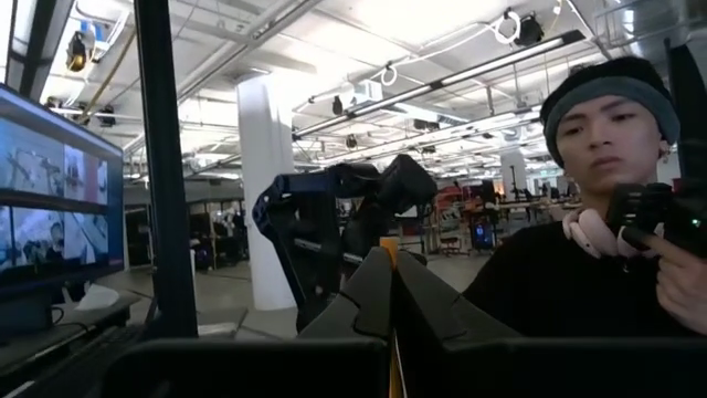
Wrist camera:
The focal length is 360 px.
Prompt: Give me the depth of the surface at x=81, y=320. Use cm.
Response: 86.3 centimetres

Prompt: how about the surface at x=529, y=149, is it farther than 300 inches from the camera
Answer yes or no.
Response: No

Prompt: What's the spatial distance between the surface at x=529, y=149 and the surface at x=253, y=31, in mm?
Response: 4071 millimetres

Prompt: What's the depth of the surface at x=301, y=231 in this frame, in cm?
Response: 61.8 centimetres

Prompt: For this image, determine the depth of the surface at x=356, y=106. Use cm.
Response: 473.0 centimetres

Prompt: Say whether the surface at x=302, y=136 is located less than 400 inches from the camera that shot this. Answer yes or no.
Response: Yes

